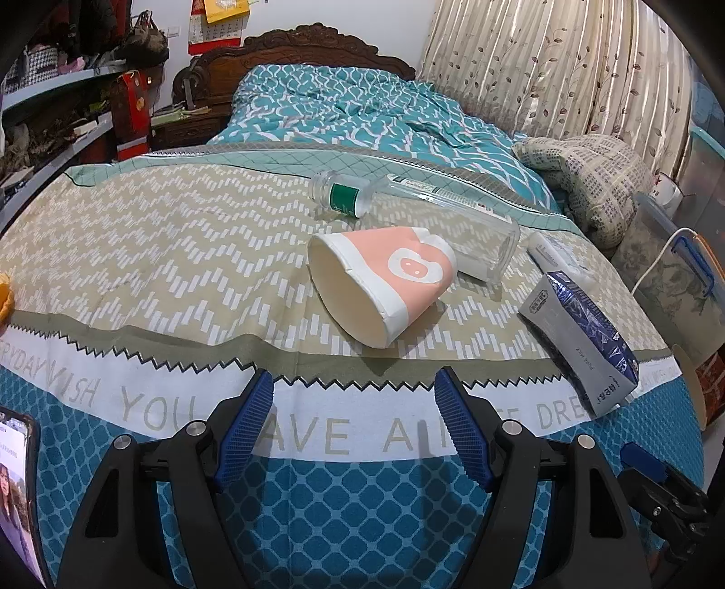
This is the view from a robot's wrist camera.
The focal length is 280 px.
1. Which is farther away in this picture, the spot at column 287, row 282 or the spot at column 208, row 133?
The spot at column 208, row 133
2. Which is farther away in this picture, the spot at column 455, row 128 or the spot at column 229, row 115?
The spot at column 229, row 115
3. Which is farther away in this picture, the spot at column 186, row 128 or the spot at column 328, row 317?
The spot at column 186, row 128
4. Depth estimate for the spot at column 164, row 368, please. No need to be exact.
0.12 meters
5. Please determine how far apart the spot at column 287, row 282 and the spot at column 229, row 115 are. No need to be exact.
1.60 meters
